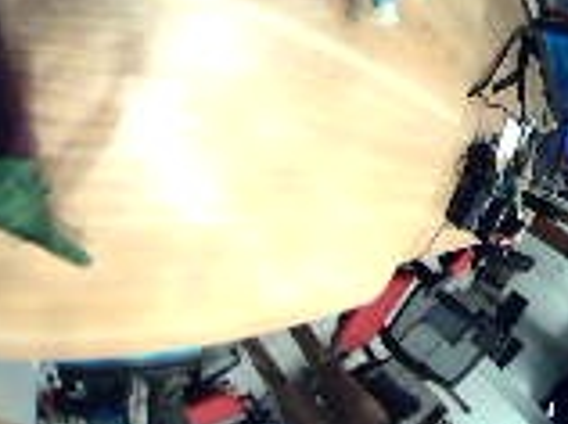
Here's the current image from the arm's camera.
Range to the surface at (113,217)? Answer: The surface at (113,217) sits about 0.160m away.
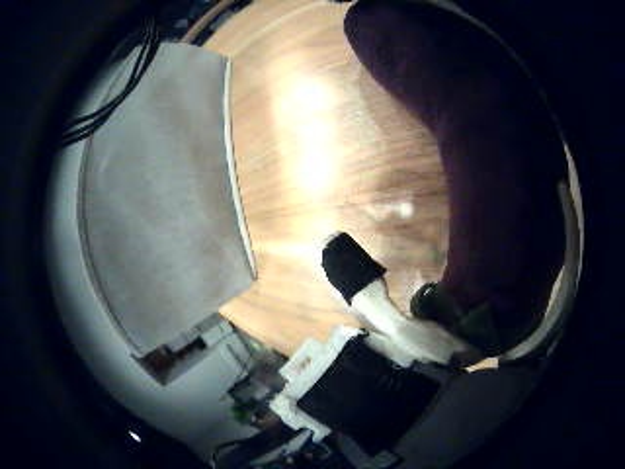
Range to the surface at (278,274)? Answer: The surface at (278,274) sits about 0.150m away.
